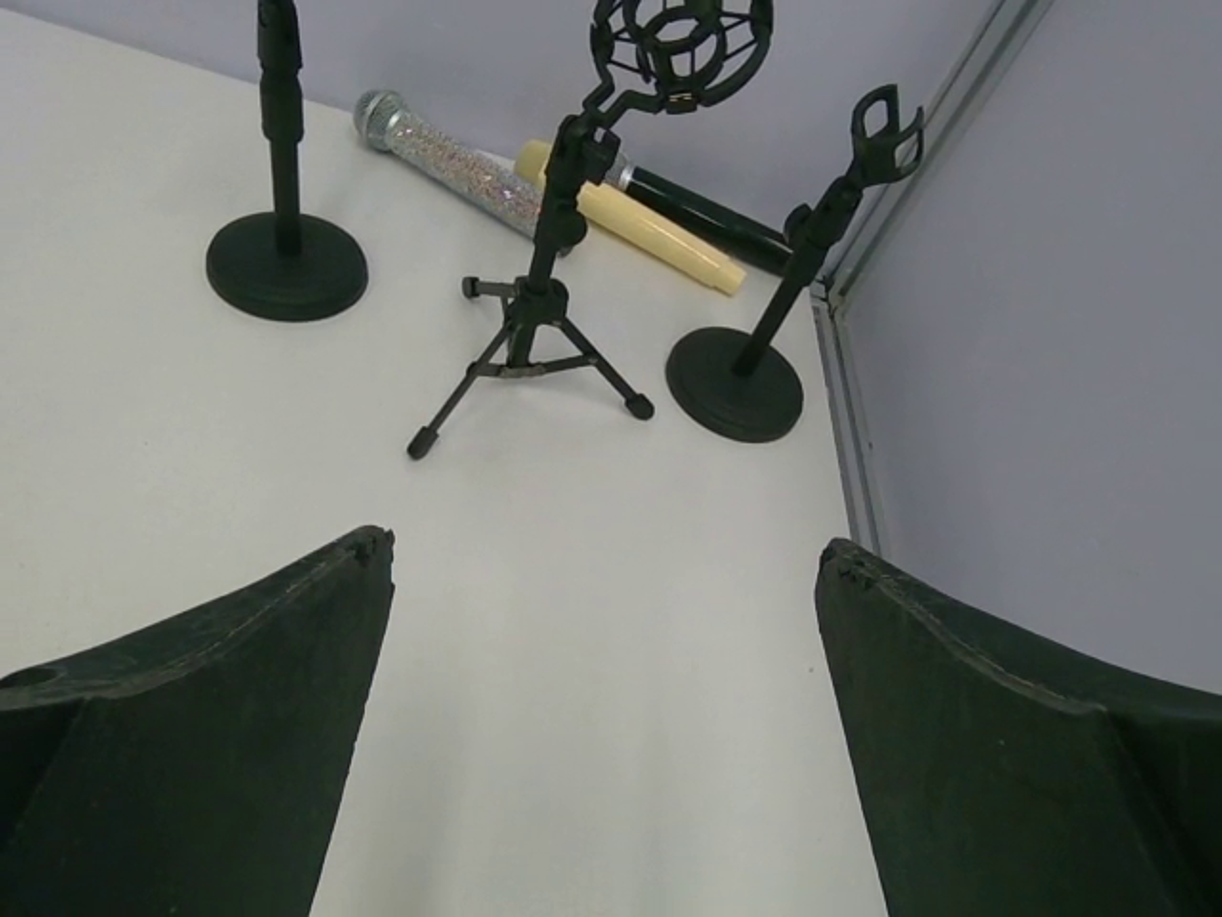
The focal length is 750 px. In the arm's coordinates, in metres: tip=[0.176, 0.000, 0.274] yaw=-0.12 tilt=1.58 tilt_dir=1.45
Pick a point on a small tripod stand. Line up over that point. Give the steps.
Small tripod stand: at (531, 300)
Spot straight below the gripper: (462, 855)
Gap right in the picture ≈ -0.006 m, after correcting for the viewing angle (in raw pixels, the point is right of the landing spot)
Gap up in the picture ≈ 0.296 m
Picture right, in the arm's axes = (cos(yaw), sin(yaw)) = (cos(-0.12), sin(-0.12)) = (0.993, -0.120)
Picture up, in the arm's axes = (-sin(yaw), cos(yaw)) = (0.120, 0.993)
Move = gap right × picture right + gap up × picture up = -0.006 × (0.993, -0.120) + 0.296 × (0.120, 0.993) = (0.030, 0.295) m
Goal = tip + move = (0.176, 0.000) + (0.030, 0.295) = (0.206, 0.295) m
Length of the move = √(0.030² + 0.295²) = 0.297 m
Lined up already (within 0.02 m)? 0.297 ≥ 0.02, so no
